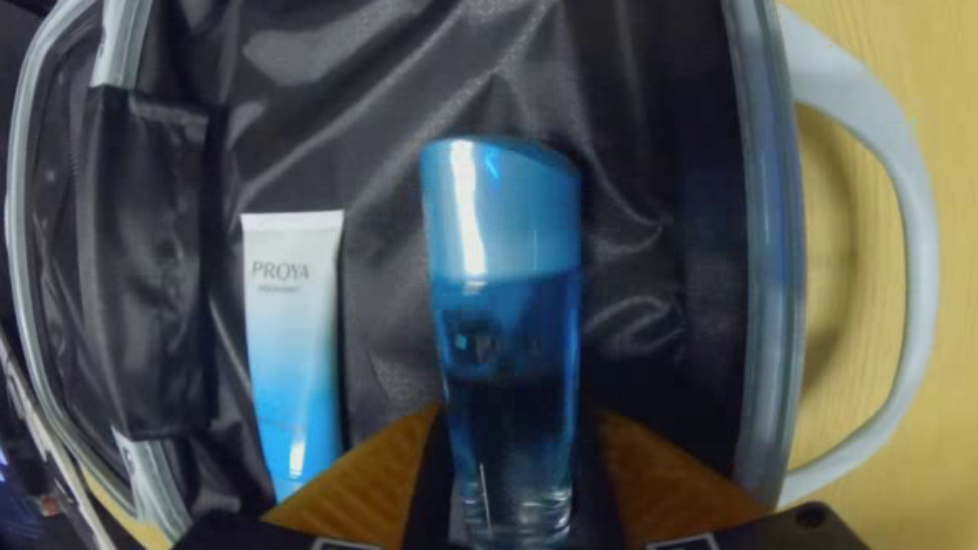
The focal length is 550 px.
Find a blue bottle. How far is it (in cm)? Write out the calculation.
Location: (502, 328)
Opposite edges: (437, 353), (581, 343)
Size in the image = √((581 - 437)² + (353 - 343)²) = 144 px
True size ≈ 3.4 cm
Depth = focal length · true size / size in the image = 550 · 3.4 / 144 = 13.0 cm
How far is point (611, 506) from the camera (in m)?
0.09
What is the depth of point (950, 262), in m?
0.19
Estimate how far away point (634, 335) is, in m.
0.17
